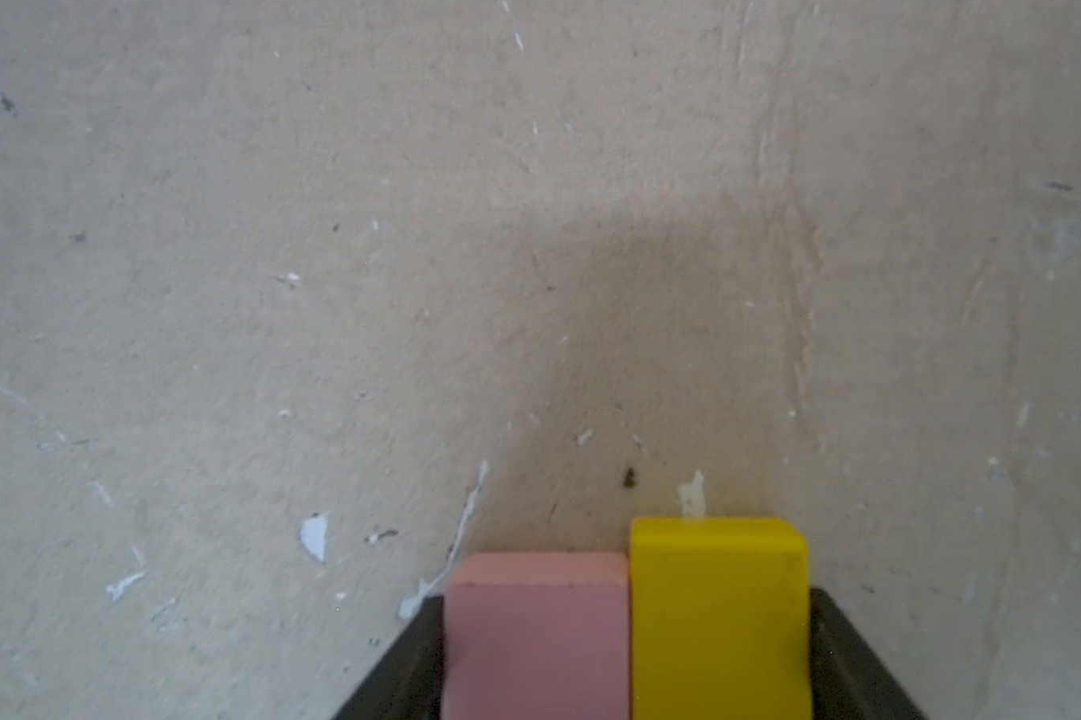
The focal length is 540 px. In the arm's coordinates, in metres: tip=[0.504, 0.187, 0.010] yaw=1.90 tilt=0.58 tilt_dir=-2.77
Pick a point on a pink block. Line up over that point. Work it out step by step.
Pink block: pixel (534, 667)
Going straight down, the gripper lands at: (614, 630)
Gap right in the image ≈ -0.012 m
Gap up in the image ≈ 0.000 m
Image right, in the arm's axes = (cos(yaw), sin(yaw)) = (cos(1.90), sin(1.90)) = (-0.323, 0.946)
Image up, in the arm's axes = (-sin(yaw), cos(yaw)) = (-0.946, -0.323)
Move = gap right × image right + gap up × image up = -0.012 × (-0.323, 0.946) + 0.000 × (-0.946, -0.323) = (0.004, -0.011) m
New position = tip + move = (0.504, 0.187) + (0.004, -0.011) = (0.508, 0.176) m
Length of the move = √(0.004² + (-0.011)²) = 0.012 m
Lined up before the move (within 0.02 m)? 0.012 < 0.02, so yes
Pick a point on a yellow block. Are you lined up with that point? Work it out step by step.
Yellow block: pixel (718, 643)
Going straight down, the gripper lands at: (614, 630)
Gap right in the image ≈ 0.017 m
Gap up in the image ≈ 0.003 m
Image right, in the arm's axes = (cos(yaw), sin(yaw)) = (cos(1.90), sin(1.90)) = (-0.323, 0.946)
Image up, in the arm's axes = (-sin(yaw), cos(yaw)) = (-0.946, -0.323)
Move = gap right × image right + gap up × image up = 0.017 × (-0.323, 0.946) + 0.003 × (-0.946, -0.323) = (-0.008, 0.015) m
New position = tip + move = (0.504, 0.187) + (-0.008, 0.015) = (0.496, 0.202) m
Length of the move = √((-0.008)² + 0.015²) = 0.017 m
Lined up (within 0.02 m)? 0.017 < 0.02, so yes
